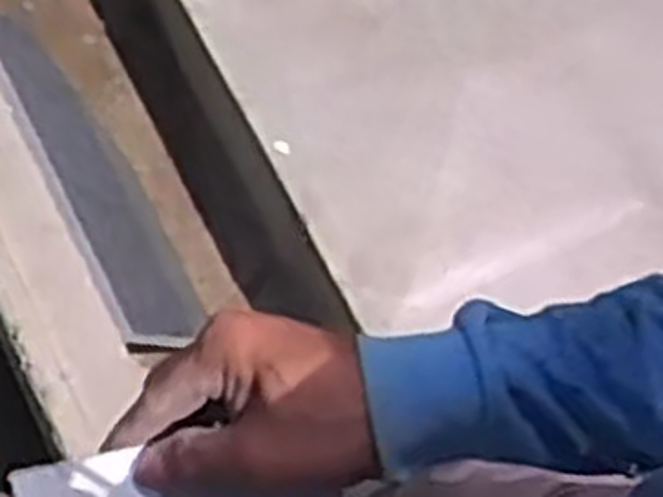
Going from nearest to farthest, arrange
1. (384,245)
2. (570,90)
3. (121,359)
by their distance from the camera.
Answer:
(121,359)
(384,245)
(570,90)

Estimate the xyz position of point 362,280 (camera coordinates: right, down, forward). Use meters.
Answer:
(0.041, 0.043, 1.706)

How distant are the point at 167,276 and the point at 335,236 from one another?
0.253 metres

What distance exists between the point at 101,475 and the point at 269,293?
1.343 meters

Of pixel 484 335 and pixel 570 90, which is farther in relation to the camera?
pixel 570 90

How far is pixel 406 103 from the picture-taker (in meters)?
1.852

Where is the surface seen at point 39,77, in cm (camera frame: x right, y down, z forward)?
(-42.8, -25.0, 180.4)

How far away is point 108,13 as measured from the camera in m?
2.057

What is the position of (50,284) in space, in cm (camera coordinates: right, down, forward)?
(-35.1, 4.5, 154.8)

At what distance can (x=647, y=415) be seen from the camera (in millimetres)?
511

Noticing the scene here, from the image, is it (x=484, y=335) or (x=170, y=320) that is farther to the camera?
(x=170, y=320)

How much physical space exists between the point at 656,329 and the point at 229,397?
0.563ft

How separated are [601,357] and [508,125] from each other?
140.3cm

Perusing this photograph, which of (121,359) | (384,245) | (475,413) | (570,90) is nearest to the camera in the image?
(475,413)

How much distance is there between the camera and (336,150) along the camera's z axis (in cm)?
178.5

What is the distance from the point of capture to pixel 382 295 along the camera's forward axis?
1.707 m

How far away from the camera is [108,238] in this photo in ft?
5.421

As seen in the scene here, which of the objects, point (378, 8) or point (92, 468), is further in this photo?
point (378, 8)

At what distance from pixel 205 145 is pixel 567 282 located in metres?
0.580

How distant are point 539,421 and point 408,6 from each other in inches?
59.64

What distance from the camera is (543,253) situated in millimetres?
1779

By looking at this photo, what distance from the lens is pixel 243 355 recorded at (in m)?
0.509

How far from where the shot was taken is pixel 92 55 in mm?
1994
